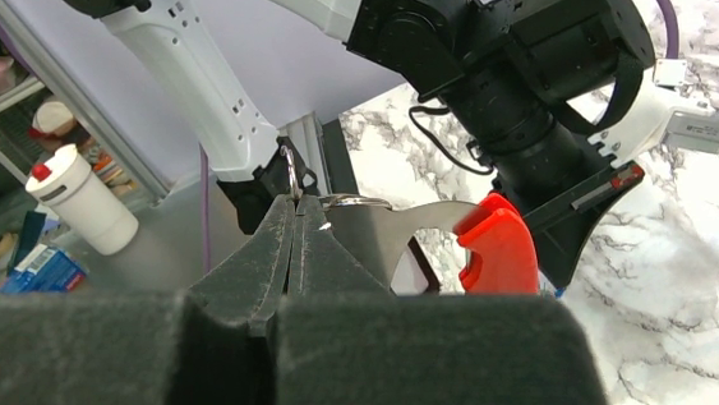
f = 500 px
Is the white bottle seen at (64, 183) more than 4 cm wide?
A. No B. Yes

B

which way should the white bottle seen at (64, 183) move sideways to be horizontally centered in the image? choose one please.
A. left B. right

B

